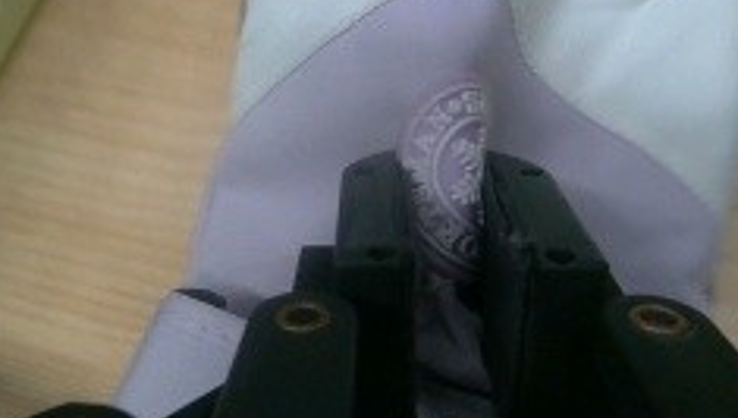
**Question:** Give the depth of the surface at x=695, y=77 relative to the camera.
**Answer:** 0.127 m

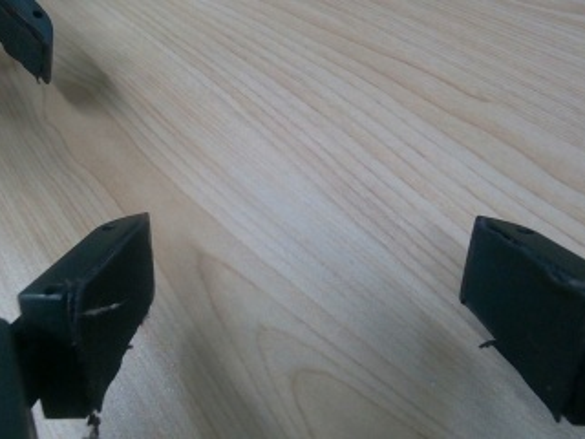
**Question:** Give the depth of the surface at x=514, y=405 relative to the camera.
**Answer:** 0.103 m

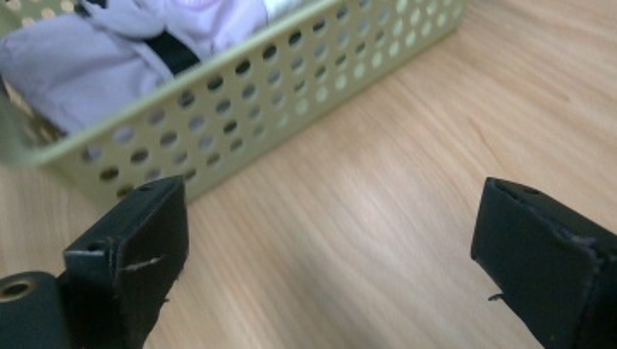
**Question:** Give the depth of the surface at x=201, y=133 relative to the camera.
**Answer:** 0.182 m

